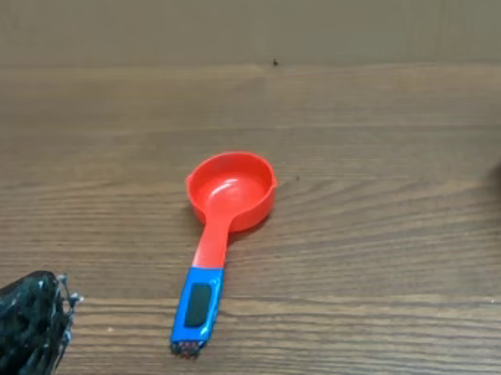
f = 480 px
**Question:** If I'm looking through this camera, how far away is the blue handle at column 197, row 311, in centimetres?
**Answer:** 27.3

